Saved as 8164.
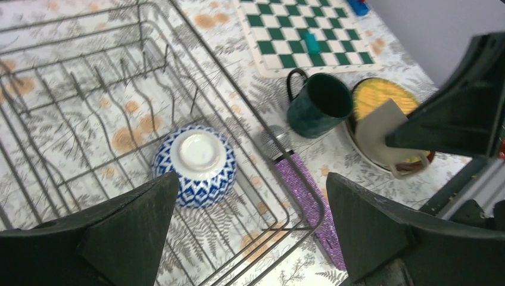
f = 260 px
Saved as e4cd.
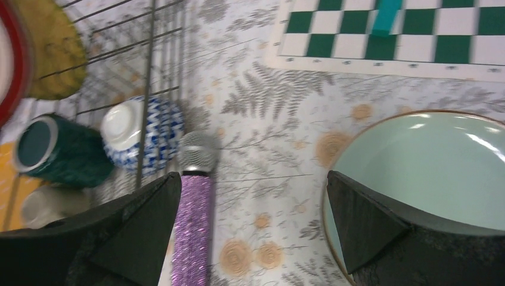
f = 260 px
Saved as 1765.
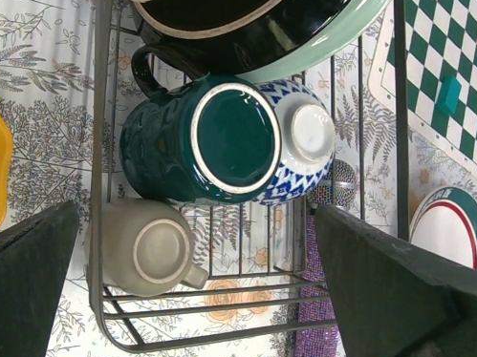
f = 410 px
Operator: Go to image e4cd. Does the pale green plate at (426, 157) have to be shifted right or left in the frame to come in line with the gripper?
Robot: left
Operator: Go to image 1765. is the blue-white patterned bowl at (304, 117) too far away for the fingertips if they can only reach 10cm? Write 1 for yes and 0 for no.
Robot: 1
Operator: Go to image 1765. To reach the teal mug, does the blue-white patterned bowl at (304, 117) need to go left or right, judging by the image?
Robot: left
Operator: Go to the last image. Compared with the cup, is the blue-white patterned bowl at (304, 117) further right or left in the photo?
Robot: right
